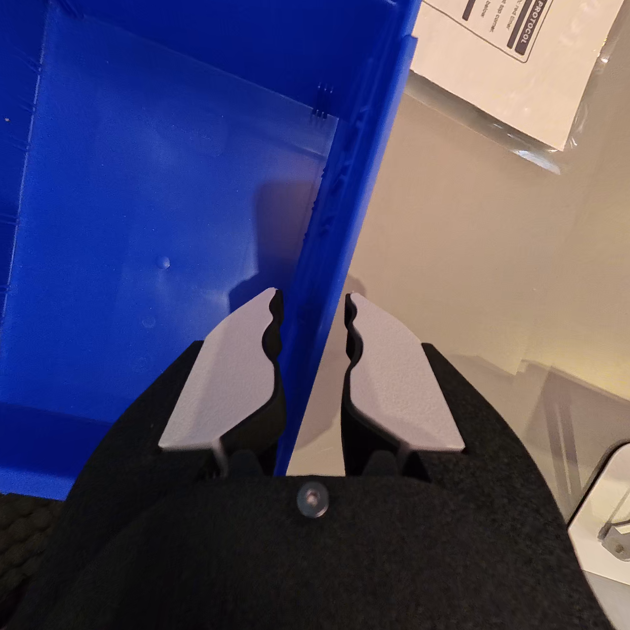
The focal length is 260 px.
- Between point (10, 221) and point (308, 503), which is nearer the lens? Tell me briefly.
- Going with point (308, 503).
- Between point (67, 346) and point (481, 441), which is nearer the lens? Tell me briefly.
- Going with point (481, 441).
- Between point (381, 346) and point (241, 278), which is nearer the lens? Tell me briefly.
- Going with point (381, 346).
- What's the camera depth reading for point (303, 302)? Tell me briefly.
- Maybe 147 mm.
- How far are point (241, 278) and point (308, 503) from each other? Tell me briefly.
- Looks like 165 mm.
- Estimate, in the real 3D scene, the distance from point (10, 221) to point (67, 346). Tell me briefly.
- I get 86 mm.
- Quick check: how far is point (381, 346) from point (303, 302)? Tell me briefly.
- My estimate is 66 mm.
